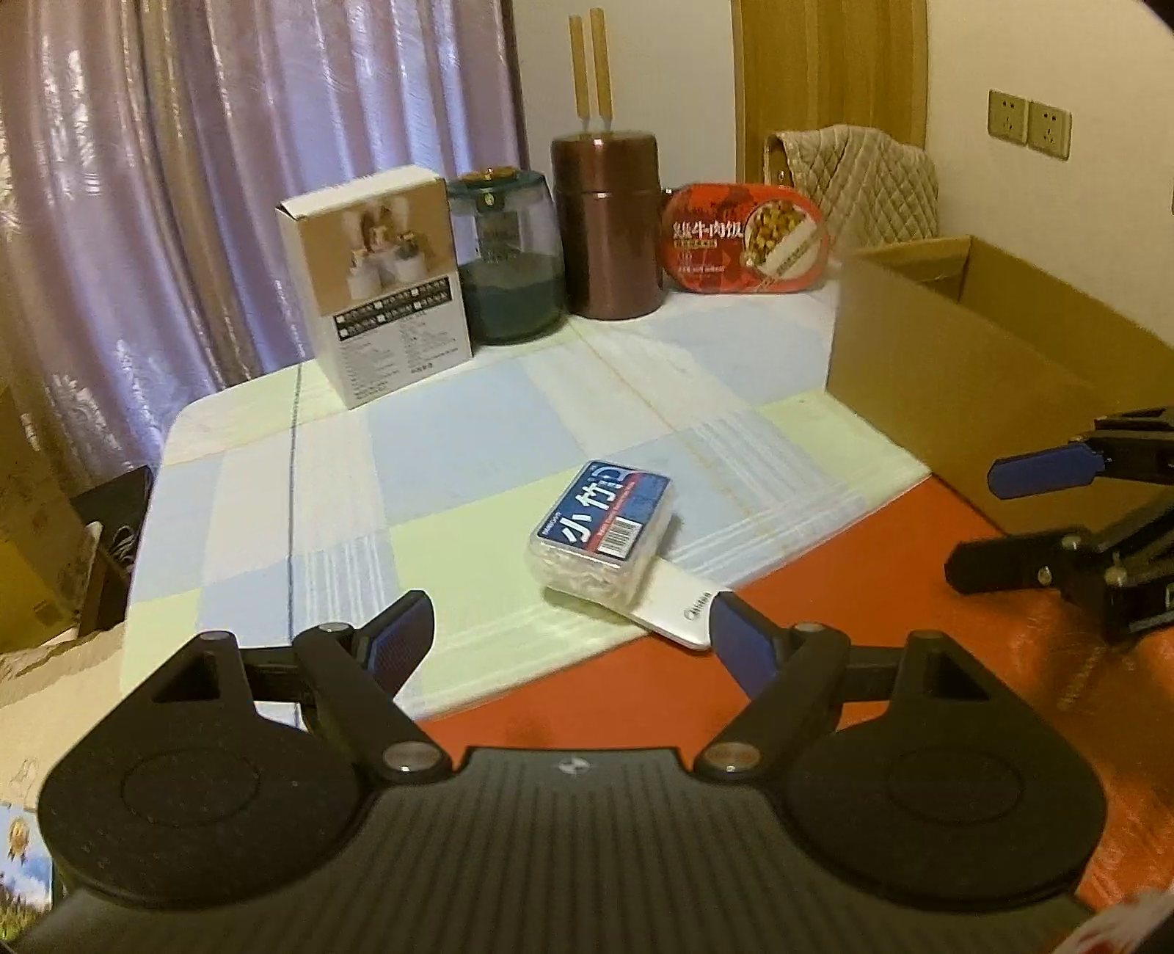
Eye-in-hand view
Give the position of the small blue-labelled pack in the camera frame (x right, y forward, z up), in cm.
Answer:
1.1, 26.4, -3.6
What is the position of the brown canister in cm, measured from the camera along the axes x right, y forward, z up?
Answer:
3.0, 47.2, 28.1
